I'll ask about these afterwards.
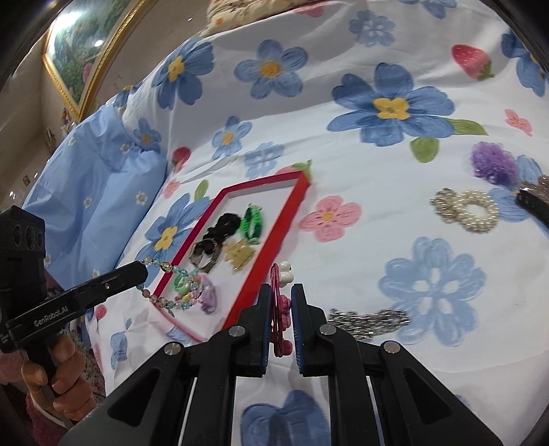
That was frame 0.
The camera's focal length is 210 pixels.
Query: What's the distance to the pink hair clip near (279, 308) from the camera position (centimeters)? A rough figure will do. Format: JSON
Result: {"answer_cm": 11}
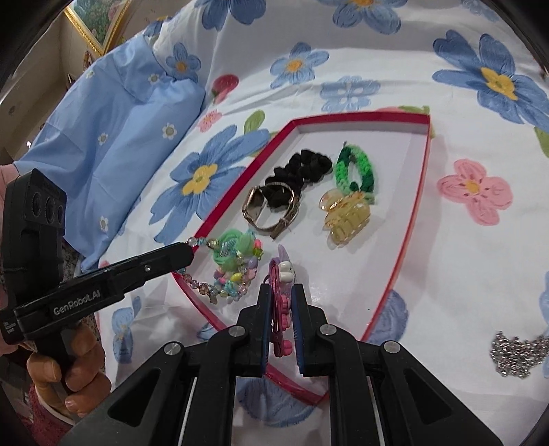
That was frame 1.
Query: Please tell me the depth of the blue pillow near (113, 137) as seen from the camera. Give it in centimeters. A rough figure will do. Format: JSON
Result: {"answer_cm": 49}
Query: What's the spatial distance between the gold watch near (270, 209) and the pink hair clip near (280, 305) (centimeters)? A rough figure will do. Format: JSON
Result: {"answer_cm": 15}
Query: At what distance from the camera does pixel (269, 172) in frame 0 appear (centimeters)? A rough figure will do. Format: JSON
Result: {"answer_cm": 44}
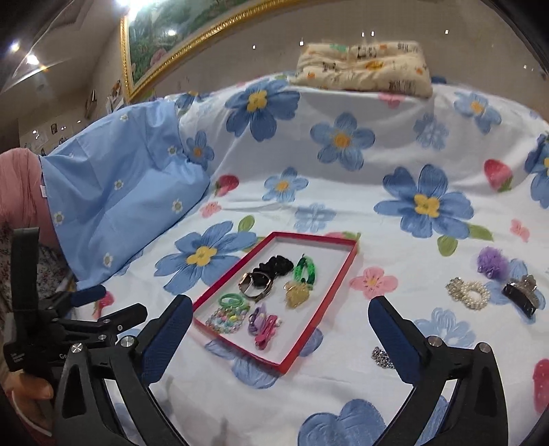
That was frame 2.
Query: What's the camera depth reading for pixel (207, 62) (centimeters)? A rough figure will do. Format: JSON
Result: {"answer_cm": 77}
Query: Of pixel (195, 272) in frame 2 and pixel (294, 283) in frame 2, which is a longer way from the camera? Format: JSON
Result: {"answer": "pixel (195, 272) in frame 2"}
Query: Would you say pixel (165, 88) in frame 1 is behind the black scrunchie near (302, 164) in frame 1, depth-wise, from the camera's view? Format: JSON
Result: {"answer": true}
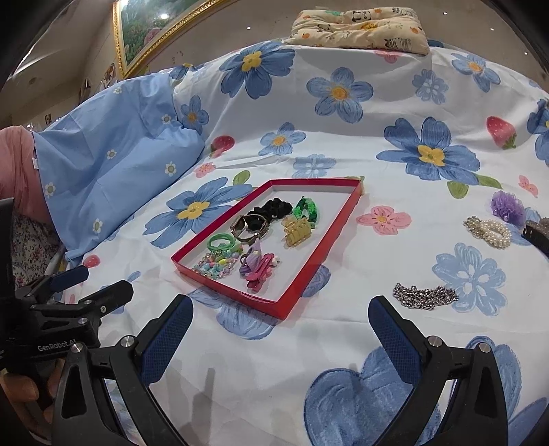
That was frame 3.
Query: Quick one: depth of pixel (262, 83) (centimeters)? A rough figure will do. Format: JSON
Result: {"answer_cm": 53}
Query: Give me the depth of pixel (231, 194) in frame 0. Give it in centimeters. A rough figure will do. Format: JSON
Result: {"answer_cm": 45}
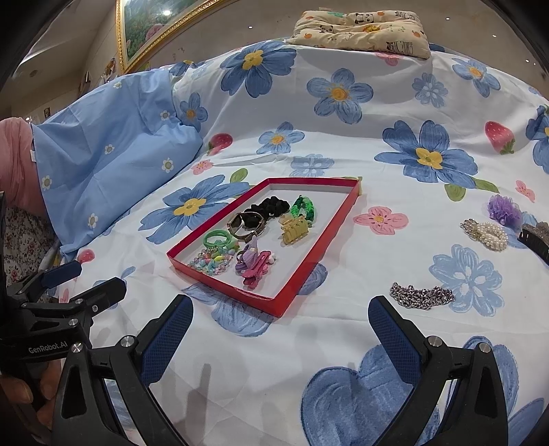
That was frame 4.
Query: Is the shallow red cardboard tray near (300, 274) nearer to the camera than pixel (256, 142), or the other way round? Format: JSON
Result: {"answer": "shallow red cardboard tray near (300, 274)"}
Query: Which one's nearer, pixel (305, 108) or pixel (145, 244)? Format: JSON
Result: {"answer": "pixel (145, 244)"}
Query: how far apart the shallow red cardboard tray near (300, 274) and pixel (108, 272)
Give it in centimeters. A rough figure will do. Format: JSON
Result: {"answer_cm": 35}
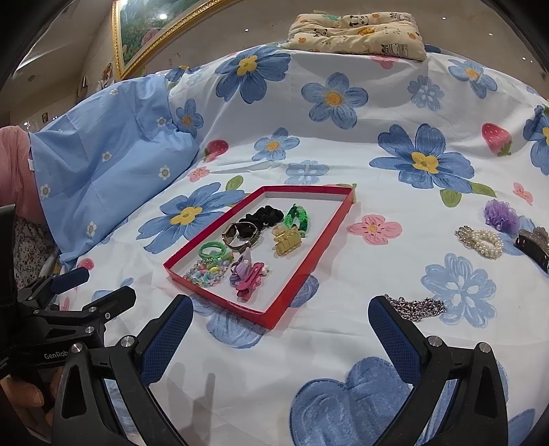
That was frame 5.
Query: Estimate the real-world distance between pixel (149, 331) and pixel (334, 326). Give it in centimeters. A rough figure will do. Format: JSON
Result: {"answer_cm": 16}
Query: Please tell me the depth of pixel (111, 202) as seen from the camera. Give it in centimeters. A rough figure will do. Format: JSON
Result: {"answer_cm": 50}
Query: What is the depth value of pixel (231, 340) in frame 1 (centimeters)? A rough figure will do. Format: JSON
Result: {"answer_cm": 7}
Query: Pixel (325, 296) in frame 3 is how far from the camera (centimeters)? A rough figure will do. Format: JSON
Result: {"answer_cm": 20}
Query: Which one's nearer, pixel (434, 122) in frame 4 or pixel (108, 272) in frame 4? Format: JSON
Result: {"answer": "pixel (108, 272) in frame 4"}
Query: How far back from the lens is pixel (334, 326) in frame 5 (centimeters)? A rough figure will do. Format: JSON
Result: {"answer_cm": 18}
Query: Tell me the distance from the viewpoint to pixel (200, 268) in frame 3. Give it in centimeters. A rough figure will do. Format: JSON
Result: {"answer_cm": 30}
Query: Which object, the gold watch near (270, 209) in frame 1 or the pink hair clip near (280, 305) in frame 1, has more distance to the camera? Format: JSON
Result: {"answer": "gold watch"}
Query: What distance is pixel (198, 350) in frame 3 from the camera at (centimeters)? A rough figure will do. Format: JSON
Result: {"answer_cm": 16}
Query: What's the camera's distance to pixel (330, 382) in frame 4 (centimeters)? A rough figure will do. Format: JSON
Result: {"answer_cm": 12}
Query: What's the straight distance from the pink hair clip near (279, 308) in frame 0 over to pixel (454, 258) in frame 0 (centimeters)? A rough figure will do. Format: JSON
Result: {"answer_cm": 18}
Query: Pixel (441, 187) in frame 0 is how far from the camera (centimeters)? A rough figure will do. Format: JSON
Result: {"answer_cm": 20}
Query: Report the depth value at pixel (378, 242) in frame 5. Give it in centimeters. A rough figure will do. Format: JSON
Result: {"answer_cm": 27}
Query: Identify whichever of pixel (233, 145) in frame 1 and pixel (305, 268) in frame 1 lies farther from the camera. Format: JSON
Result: {"answer": "pixel (233, 145) in frame 1"}
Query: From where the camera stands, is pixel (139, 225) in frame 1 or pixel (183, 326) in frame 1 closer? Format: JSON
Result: {"answer": "pixel (183, 326) in frame 1"}
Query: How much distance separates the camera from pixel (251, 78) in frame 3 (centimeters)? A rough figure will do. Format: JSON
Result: {"answer_cm": 53}
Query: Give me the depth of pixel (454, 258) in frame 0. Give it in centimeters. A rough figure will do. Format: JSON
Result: {"answer_cm": 15}
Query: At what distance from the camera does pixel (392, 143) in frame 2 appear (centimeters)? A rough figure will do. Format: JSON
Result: {"answer_cm": 49}
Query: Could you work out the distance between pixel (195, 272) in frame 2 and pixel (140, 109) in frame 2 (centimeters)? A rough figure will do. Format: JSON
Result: {"answer_cm": 84}
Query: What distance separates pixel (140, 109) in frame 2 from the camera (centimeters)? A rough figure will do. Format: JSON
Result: {"answer_cm": 70}
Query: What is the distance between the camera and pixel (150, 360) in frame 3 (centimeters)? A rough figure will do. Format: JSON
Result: {"answer_cm": 6}
